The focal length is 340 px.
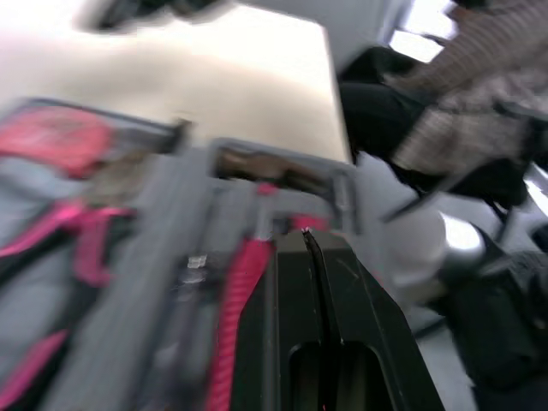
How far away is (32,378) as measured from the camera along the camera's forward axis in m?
0.110

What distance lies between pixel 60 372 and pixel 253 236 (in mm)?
101

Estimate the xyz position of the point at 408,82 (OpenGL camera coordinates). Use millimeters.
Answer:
(349, 340, -880)

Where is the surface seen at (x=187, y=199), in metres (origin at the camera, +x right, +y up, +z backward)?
(-0.050, 0.006, -0.189)

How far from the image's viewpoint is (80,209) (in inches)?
6.37

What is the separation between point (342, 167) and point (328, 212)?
43mm

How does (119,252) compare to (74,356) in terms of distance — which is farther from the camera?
(119,252)

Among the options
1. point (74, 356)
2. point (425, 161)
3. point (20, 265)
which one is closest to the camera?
point (74, 356)

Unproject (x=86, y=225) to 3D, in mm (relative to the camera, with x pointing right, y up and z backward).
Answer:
(-91, -7, -158)

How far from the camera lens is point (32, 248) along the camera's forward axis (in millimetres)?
143

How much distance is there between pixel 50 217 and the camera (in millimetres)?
157

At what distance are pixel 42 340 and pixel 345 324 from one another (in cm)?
11.7

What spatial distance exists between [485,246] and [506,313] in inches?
3.57

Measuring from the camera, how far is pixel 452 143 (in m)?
0.823

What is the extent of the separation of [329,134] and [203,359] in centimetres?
24.6

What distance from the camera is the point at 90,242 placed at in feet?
0.498

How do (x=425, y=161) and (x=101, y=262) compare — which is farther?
(x=425, y=161)

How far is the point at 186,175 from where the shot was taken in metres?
0.202

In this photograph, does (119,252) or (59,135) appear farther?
(59,135)

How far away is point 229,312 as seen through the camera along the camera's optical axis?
0.147m

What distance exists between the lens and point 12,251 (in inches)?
5.48

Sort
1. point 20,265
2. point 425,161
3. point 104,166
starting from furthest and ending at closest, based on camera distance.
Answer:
point 425,161, point 104,166, point 20,265

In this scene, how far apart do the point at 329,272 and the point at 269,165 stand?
165 mm
